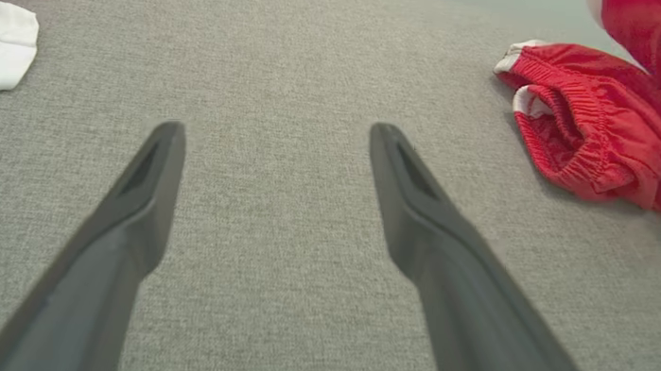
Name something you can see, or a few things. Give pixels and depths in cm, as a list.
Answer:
- grey table (243, 61): 27.5 cm
- red shorts (614, 136): 27.1 cm

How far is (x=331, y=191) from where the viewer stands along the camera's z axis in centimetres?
23.0

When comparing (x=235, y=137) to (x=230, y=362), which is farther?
(x=235, y=137)

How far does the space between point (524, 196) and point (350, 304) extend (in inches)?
5.16

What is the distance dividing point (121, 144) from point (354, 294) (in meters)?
0.123

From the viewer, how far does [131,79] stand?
23.3 centimetres

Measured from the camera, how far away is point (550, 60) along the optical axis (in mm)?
309

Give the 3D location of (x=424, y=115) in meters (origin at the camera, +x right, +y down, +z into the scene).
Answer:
(0.058, -0.044, 0.295)

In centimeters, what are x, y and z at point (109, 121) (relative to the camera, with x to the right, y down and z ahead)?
(-10.7, -3.0, 21.0)

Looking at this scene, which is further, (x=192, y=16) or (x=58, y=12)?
(x=192, y=16)

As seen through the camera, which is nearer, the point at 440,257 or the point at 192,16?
the point at 440,257

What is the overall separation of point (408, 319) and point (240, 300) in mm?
70

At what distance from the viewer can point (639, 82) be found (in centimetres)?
28.9

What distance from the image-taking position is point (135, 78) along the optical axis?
0.767ft

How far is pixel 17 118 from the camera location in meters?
0.193

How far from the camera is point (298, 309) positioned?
191 mm

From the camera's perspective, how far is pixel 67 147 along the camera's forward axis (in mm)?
194

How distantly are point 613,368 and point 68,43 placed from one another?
0.311 metres
